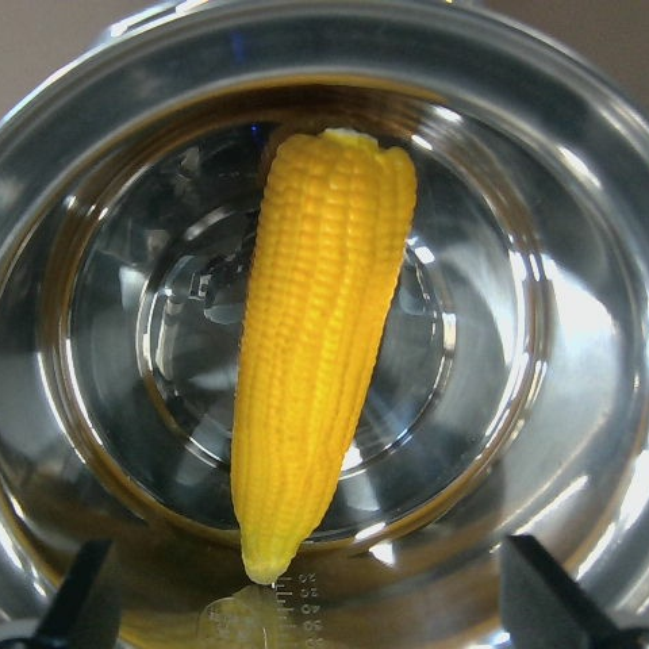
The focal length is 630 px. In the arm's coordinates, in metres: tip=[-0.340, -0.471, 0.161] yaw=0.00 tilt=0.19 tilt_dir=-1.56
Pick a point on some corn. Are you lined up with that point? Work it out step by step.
Corn: at (340, 195)
Going straight down, the gripper lands at: (289, 434)
Offset right in the picture ≈ 0.014 m
Offset up in the picture ≈ 0.084 m
Picture right, in the arm's axes = (cos(yaw), sin(yaw)) = (cos(0.00), sin(0.00)) = (1.000, 0.000)
Picture up, in the arm's axes = (-sin(yaw), cos(yaw)) = (0.000, 1.000)
Move = offset right × picture right + offset up × picture up = 0.014 × (1.000, 0.000) + 0.084 × (0.000, 1.000) = (0.014, 0.084) m
Target = tip + move = (-0.340, -0.471) + (0.014, 0.084) = (-0.326, -0.387) m
Distance to move = √(0.014² + 0.084²) = 0.085 m
Lined up (within 0.02 m)? 0.085 ≥ 0.02, so no
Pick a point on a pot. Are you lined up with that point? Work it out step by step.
Pot: at (60, 381)
Going straight down, the gripper lands at: (289, 434)
Offset right in the picture ≈ -0.086 m
Offset up in the picture ≈ 0.013 m
Picture right, in the arm's axes = (cos(yaw), sin(yaw)) = (cos(0.00), sin(0.00)) = (1.000, 0.000)
Picture up, in the arm's axes = (-sin(yaw), cos(yaw)) = (0.000, 1.000)
Move = offset right × picture right + offset up × picture up = -0.086 × (1.000, 0.000) + 0.013 × (0.000, 1.000) = (-0.086, 0.013) m
Target = tip + move = (-0.340, -0.471) + (-0.086, 0.013) = (-0.426, -0.458) m
Distance to move = √((-0.086)² + 0.013²) = 0.087 m
Lined up (within 0.02 m)? 0.087 ≥ 0.02, so no
